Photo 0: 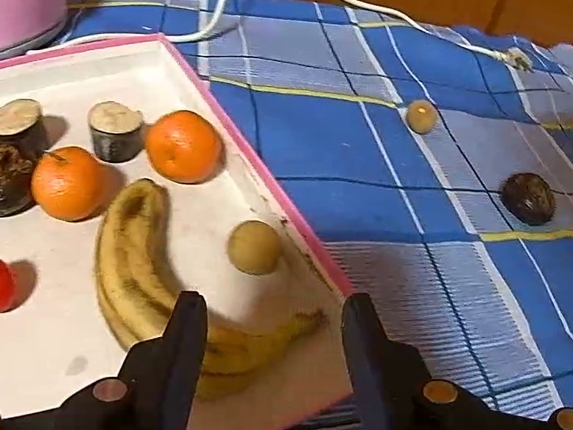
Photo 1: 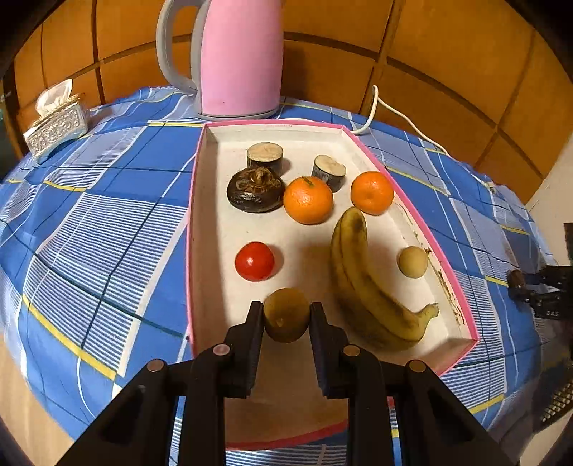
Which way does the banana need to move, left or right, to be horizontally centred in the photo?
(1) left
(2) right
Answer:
1
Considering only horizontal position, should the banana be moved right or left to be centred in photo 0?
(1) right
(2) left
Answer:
1
